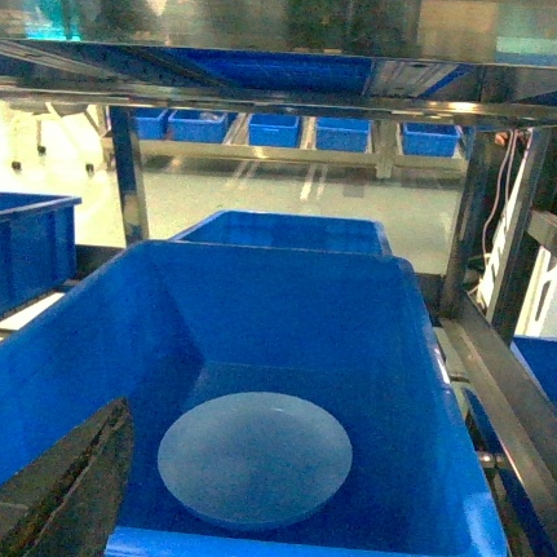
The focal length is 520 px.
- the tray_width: 19cm
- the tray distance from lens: 52cm
